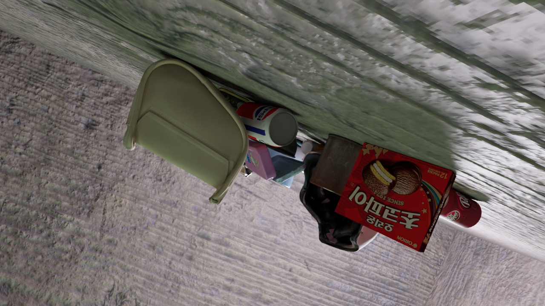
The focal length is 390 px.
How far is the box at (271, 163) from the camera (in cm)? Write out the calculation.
Edges: (248, 146), (303, 170)
Real size: about 13.5 cm
Size in the image = sqrt((303 - 248)^2 + (170 - 146)^2) = 60 px
Distance = focal length * real size / size in the image = 390 * 13.5 / 60 = 87.8 cm
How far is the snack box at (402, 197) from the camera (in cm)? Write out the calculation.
Edges: (349, 175), (440, 213)
Real size: about 16.4 cm
Size in the image = sqrt((440 - 349)^2 + (213 - 175)^2) = 99 px
Distance = focal length * real size / size in the image = 390 * 16.4 / 99 = 64.6 cm
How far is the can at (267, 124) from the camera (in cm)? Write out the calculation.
Edges: (236, 111), (298, 126)
Real size: about 11.9 cm
Size in the image = sqrt((298 - 236)^2 + (126 - 111)^2) = 64 px
Distance = focal length * real size / size in the image = 390 * 11.9 / 64 = 72.5 cm
